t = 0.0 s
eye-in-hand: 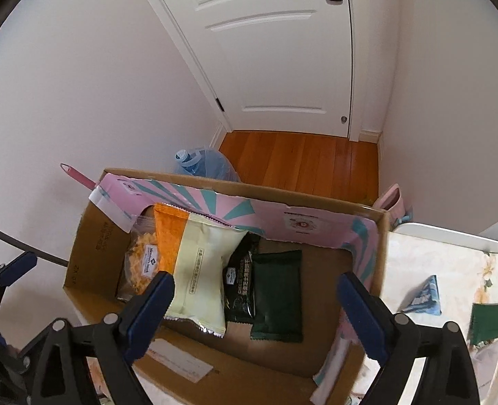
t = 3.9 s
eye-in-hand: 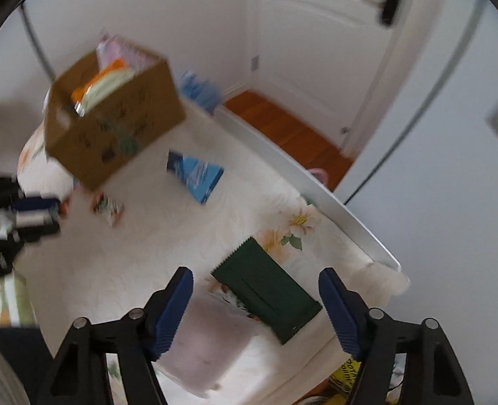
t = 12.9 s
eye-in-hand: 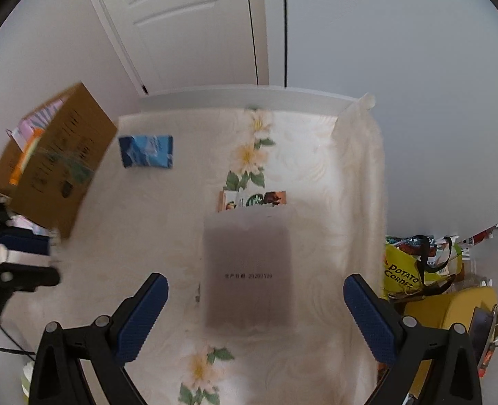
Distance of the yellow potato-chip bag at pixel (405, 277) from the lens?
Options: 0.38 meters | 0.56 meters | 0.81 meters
0.56 meters
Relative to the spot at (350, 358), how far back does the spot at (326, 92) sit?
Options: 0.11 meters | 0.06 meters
0.11 meters
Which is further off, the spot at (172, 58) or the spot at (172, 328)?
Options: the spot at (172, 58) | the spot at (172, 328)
the spot at (172, 58)
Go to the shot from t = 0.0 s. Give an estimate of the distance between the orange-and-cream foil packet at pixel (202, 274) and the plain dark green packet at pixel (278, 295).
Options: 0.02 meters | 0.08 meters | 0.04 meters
0.08 meters
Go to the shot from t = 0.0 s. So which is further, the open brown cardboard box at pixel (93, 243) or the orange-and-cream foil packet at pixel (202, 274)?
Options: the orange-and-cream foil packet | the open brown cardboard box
the open brown cardboard box
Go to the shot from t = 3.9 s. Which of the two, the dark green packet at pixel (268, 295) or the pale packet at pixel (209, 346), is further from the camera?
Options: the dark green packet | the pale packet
the dark green packet
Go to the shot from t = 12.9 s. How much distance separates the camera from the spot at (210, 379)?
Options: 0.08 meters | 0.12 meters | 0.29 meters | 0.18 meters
0.12 meters
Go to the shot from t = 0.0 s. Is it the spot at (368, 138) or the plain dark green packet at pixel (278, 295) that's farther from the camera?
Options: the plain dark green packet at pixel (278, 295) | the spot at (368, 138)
the spot at (368, 138)
